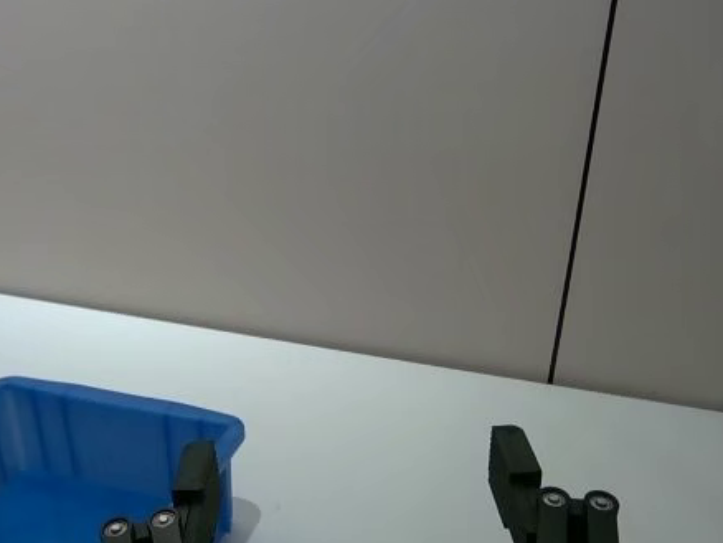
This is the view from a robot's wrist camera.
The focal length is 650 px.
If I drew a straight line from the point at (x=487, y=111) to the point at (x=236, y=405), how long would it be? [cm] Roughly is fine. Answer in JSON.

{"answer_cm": 31}

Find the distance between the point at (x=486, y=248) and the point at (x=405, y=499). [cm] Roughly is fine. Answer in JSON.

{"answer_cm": 23}

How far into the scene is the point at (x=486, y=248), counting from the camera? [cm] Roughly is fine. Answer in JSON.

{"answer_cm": 56}

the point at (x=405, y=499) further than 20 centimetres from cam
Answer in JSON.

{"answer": true}

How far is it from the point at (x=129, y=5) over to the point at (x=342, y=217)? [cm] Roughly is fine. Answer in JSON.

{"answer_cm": 26}

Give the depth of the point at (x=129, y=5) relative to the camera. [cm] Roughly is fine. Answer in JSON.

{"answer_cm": 56}

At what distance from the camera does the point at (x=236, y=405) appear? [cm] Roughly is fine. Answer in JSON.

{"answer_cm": 53}

